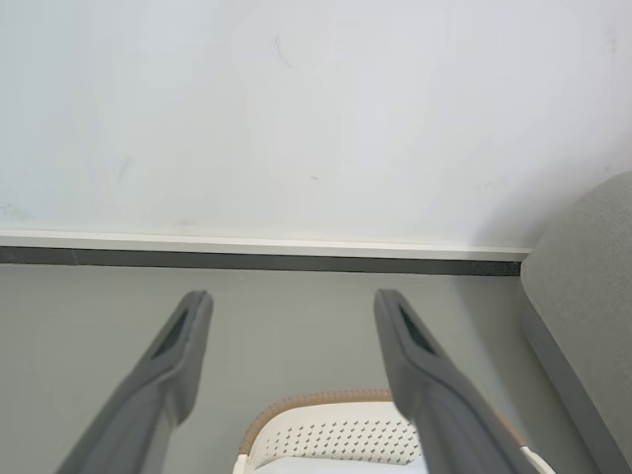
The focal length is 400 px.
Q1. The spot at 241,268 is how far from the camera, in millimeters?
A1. 727 millimeters.

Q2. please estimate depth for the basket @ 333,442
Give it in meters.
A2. 0.455 meters.

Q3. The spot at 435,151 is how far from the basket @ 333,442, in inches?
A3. 17.2 inches.

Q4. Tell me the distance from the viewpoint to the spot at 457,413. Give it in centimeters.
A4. 6.9 centimeters.

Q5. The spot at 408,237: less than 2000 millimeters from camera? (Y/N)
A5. Y.

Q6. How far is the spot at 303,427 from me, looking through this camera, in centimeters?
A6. 42.2 centimeters.

